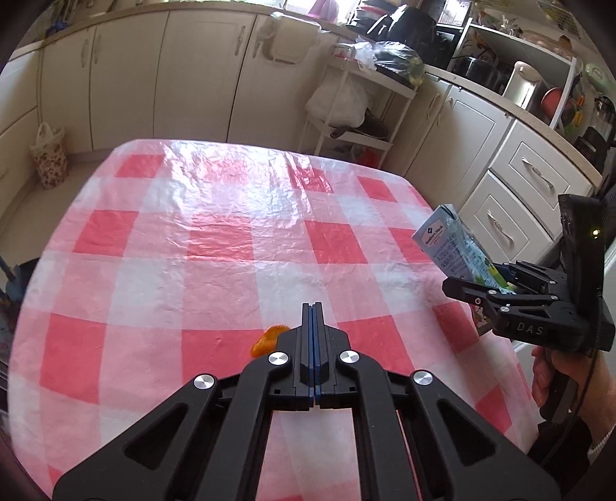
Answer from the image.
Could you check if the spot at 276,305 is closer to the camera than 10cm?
no

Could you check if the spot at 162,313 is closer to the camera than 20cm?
yes

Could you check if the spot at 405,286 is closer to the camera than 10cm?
no

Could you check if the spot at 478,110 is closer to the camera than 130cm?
yes

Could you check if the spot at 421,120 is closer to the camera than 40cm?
no

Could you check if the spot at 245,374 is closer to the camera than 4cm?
no

